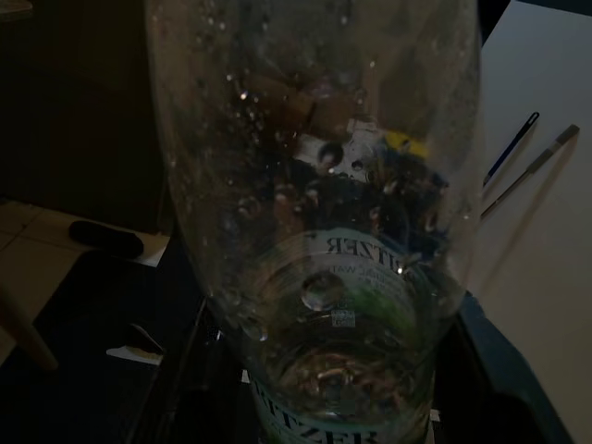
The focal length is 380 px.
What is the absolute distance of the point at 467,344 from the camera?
72 mm

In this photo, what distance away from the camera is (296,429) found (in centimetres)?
7.5

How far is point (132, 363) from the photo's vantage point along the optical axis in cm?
94.3

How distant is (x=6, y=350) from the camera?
885 millimetres
